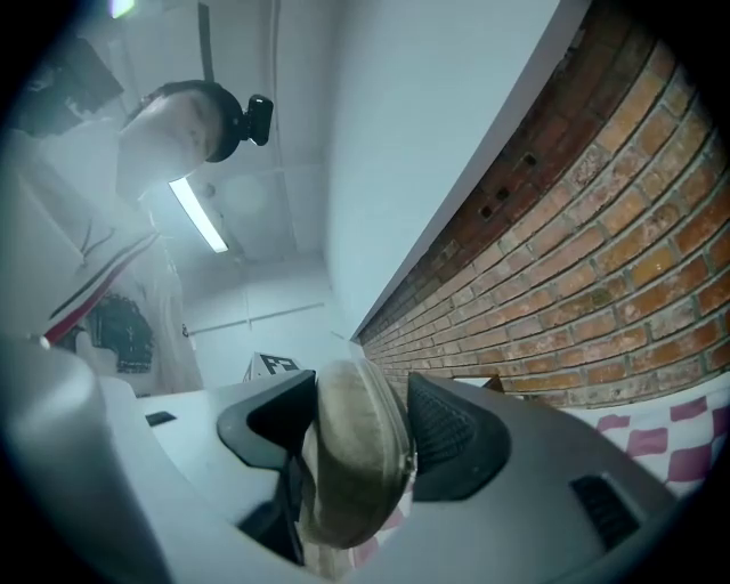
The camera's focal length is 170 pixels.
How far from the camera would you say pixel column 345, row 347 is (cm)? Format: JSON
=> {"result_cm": 239.5}
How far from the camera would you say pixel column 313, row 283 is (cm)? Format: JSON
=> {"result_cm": 270.3}
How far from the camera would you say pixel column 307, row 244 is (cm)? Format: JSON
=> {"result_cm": 272.8}
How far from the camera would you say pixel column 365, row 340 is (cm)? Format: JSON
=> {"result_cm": 219.3}
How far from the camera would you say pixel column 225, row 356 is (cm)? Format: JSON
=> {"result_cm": 191.8}
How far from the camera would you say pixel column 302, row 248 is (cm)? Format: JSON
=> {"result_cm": 276.0}
